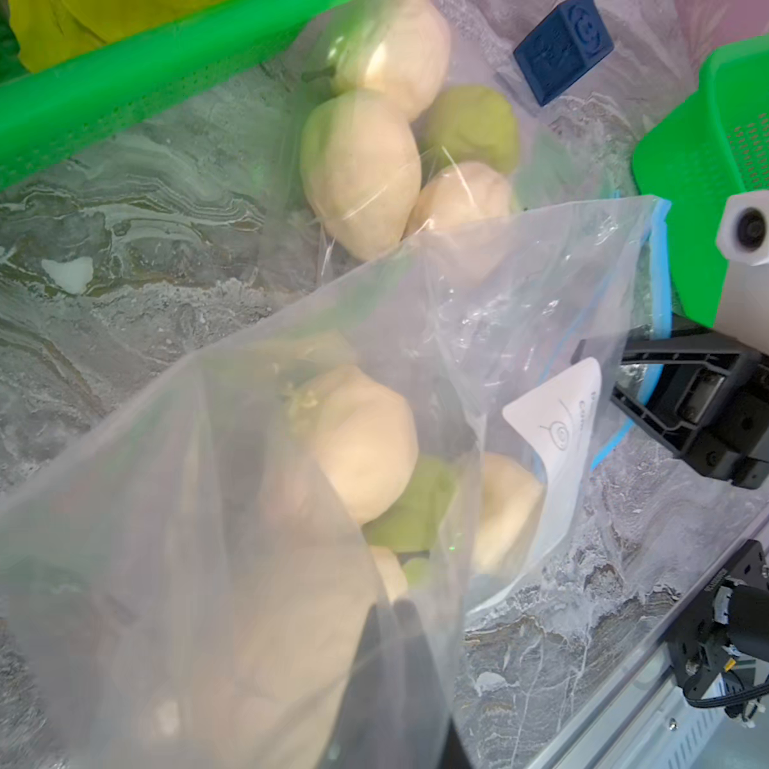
how much sideways and how much vertical for the gripper to target the dark blue cube
Answer in mm. A rough figure will do.
Right by 111mm, up by 142mm.
Please estimate how far the dark blue cube lies ahead of the gripper tips along its pointing axis. Answer in mm. A rough figure will do.
273mm.
